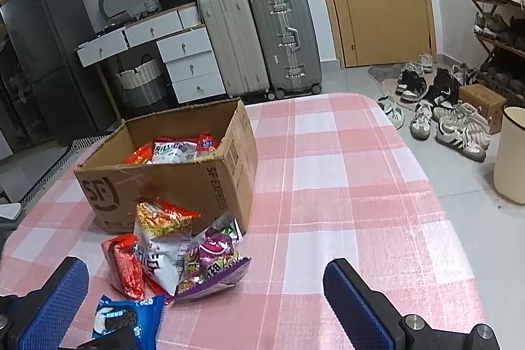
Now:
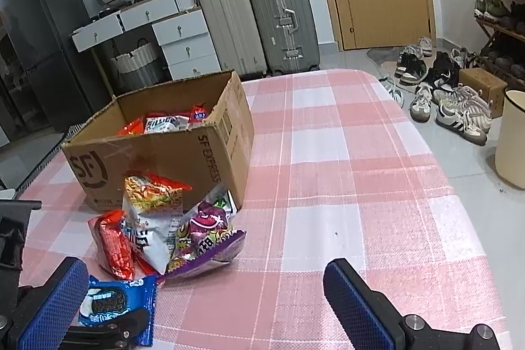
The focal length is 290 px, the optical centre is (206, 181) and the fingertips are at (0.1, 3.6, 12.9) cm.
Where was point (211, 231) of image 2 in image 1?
[219, 257]
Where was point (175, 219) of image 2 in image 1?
[184, 243]
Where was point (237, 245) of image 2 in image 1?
[242, 270]
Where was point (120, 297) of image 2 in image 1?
[131, 315]
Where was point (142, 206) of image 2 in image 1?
[154, 232]
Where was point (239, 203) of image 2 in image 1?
[244, 229]
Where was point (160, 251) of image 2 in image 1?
[169, 273]
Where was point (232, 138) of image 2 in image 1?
[238, 168]
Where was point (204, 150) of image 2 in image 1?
[212, 180]
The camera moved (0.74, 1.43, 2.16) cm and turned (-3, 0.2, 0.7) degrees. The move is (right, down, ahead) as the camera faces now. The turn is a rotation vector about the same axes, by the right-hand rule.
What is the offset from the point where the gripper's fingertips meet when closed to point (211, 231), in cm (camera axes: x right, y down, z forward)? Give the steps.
Match in image 1: (219, 257)
Lens distortion: too large to triangulate
Depth ~ 25.5 cm
Right of the camera = (x - centre x) * depth / focal length = (211 - 206) * 25.5 / 290 = 0.4 cm
Down from the camera = (y - centre y) * depth / focal length = (231 - 181) * 25.5 / 290 = 4.4 cm
From the fingertips = (right, down, depth) - fingertips = (0.4, 4.4, 25.5) - (0.1, 3.6, 12.9) = (0.3, 0.8, 12.6) cm
Is that point where the fingertips would close? no
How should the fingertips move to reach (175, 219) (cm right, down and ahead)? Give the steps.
Match in image 1: (184, 243)
Lens distortion: small
Corrected for the turn = (184, 243) rotated by (3, -0.2, -0.7) degrees = (184, 228)
Disparity in x = 184 - 175 = 9 px, too small to triangulate
Depth ~ 31.0 cm
Right of the camera = (x - centre x) * depth / focal length = (175 - 206) * 31.0 / 290 = -3.3 cm
Down from the camera = (y - centre y) * depth / focal length = (219 - 181) * 31.0 / 290 = 4.1 cm
From the fingertips = (right, down, depth) - fingertips = (-3.3, 4.1, 31.0) - (0.1, 3.6, 12.9) = (-3.4, 0.5, 18.1) cm
Is that point where the fingertips would close? no
